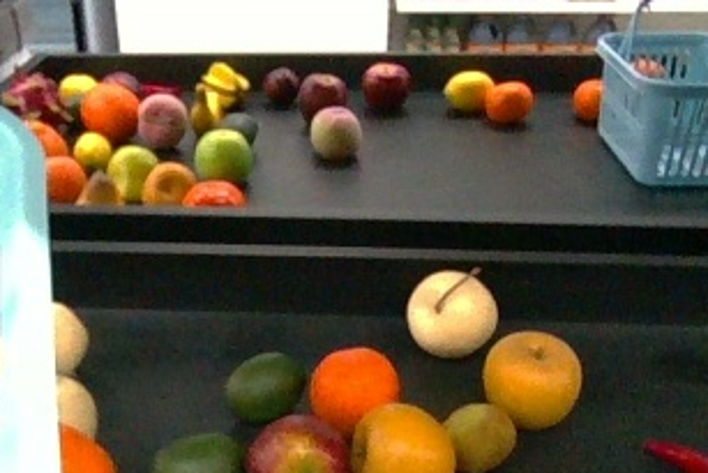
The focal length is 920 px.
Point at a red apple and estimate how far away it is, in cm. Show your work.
Position in the image: (298, 460)
Edge pixels: (245, 466), (349, 466)
Size in pixels = 349 - 245 = 104 px
Real size ≈ 8.1 cm
Depth = focal length * real size / size in pixels = 920 * 8.1 / 104 = 71.7 cm
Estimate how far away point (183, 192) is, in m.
1.236
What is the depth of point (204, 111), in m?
1.507
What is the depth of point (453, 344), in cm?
90.3
